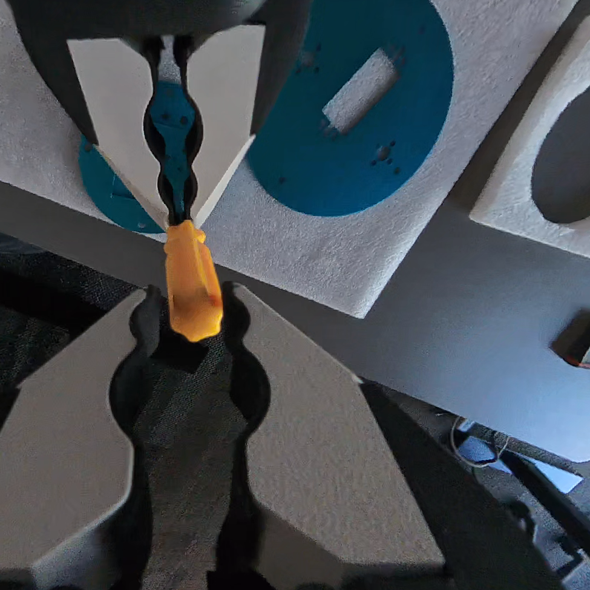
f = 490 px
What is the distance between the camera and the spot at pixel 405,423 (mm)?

approx. 90 mm

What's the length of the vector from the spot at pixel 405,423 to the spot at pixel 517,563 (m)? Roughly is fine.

approx. 0.03 m

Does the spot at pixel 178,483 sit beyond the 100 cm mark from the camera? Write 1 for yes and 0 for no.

1

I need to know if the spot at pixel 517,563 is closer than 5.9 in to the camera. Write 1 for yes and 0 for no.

1

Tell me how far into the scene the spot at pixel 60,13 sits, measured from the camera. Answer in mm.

approx. 69 mm

